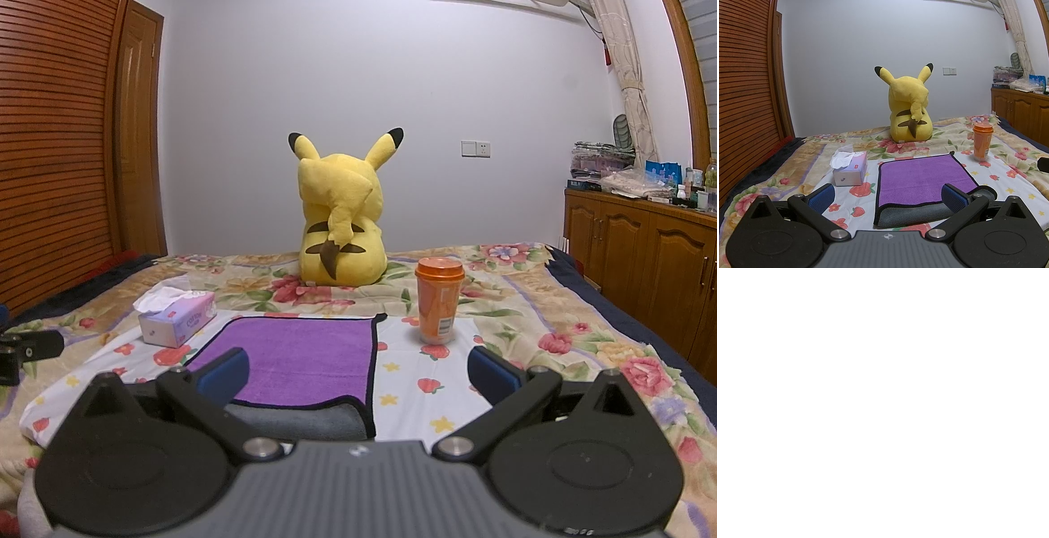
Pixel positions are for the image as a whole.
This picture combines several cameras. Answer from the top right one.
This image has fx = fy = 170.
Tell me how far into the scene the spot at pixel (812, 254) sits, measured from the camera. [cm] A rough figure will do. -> I'd estimate 4cm.
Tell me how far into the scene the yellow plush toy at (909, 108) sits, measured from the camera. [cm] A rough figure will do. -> I'd estimate 86cm.
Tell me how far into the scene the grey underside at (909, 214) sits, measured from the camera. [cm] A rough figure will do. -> I'd estimate 33cm.
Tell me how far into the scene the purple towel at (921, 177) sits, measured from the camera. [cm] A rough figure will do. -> I'd estimate 50cm.
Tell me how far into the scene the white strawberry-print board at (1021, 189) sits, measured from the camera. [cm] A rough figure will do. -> I'd estimate 34cm.
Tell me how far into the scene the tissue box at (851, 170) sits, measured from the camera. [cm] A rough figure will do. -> I'd estimate 49cm.
